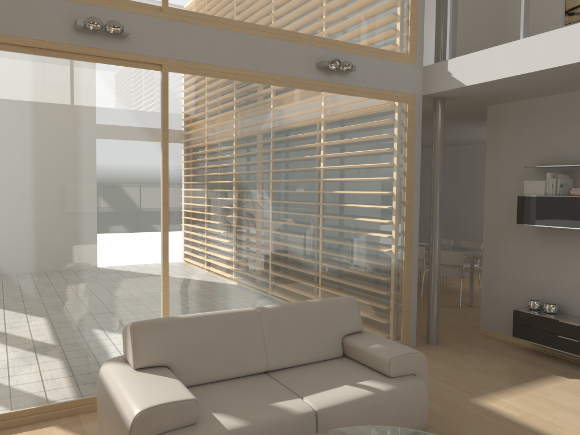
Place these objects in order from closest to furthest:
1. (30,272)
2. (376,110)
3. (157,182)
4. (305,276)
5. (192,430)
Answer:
(192,430) → (30,272) → (157,182) → (305,276) → (376,110)

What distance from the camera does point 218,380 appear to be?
3.26 metres

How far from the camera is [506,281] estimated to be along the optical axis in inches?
226

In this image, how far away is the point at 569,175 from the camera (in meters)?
5.03

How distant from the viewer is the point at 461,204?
11.0 m

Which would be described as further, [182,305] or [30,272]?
[182,305]

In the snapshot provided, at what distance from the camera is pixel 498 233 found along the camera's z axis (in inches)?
229

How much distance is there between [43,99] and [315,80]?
7.52 feet

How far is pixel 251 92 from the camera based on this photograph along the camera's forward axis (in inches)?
170

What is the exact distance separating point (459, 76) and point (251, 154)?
2.21 m

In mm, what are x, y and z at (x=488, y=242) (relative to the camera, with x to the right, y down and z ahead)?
(2344, 291, 5930)

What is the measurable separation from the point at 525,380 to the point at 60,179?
4.24 metres

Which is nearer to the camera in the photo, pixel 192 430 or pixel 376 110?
pixel 192 430

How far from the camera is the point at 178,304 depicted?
161 inches

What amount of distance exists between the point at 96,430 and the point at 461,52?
222 inches

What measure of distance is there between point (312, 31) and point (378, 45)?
78cm

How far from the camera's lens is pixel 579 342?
4.72 metres

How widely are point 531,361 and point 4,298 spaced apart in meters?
4.74

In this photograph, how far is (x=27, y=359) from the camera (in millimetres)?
3570

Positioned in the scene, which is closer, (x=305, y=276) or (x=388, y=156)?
(x=305, y=276)

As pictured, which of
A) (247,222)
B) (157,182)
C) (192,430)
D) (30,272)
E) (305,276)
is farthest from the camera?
(305,276)

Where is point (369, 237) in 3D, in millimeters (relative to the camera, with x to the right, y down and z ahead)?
(801, 197, 5054)

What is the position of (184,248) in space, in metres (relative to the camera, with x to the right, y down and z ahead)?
(-0.86, 0.26, 4.09)
